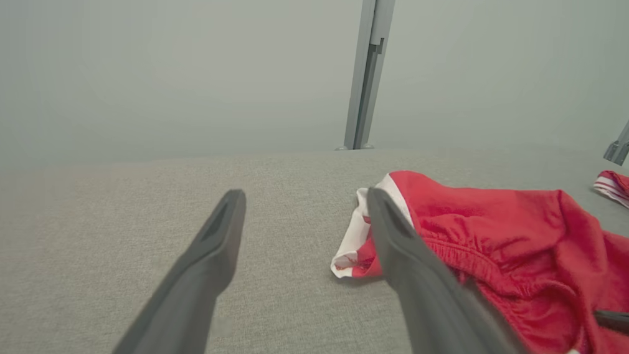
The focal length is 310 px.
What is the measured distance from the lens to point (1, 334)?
18.5cm

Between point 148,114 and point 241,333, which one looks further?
point 148,114

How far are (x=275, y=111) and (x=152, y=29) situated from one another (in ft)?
0.941

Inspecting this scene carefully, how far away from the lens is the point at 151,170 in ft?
1.264

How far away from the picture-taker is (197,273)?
0.071 meters

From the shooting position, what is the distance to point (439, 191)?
0.288 m

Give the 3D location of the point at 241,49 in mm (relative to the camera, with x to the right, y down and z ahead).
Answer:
(-150, -263, 628)

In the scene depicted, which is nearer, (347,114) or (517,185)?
(517,185)

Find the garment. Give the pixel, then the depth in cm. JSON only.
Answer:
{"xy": [504, 231], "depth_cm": 25.0}

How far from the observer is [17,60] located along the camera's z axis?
20.68 inches

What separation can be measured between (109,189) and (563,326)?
431 millimetres

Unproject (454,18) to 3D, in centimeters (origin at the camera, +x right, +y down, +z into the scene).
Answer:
(33.1, -37.6, 71.8)

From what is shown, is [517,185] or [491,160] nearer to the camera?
[517,185]

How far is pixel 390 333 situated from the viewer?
20.7 centimetres

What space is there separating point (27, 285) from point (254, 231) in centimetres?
17.4

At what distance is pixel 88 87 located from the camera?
580mm

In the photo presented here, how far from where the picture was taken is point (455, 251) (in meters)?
0.234

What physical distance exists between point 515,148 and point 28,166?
0.961 m
